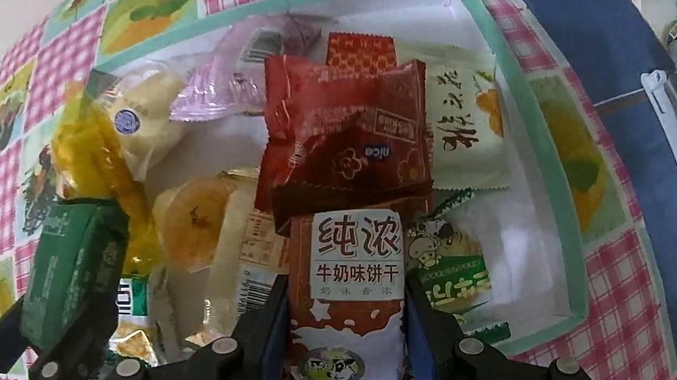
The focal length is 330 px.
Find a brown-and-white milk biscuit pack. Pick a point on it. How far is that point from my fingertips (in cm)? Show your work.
Where the fingertips would meet: pixel (346, 287), depth ≈ 12.9 cm
Brown-and-white milk biscuit pack: pixel (351, 291), depth ≈ 10.3 cm
Forward = object depth - fingertip depth = 10.3 - 12.9 = -2.6 cm
Right of the fingertips ≈ 0.1 cm
Down from the fingertips ≈ -0.6 cm
Total distance = sqrt(forward^2 + right^2 + down^2) = sqrt((-2.6)^2 + 0.1^2 + (-0.6)^2) = 2.7 cm
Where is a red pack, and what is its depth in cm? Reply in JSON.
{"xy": [343, 135], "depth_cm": 11.8}
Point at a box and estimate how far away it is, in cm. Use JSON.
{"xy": [543, 160], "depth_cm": 15.3}
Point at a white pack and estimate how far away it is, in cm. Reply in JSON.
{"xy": [466, 119], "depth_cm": 15.8}
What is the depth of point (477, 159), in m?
0.15
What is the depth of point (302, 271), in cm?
10.6
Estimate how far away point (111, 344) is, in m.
0.14
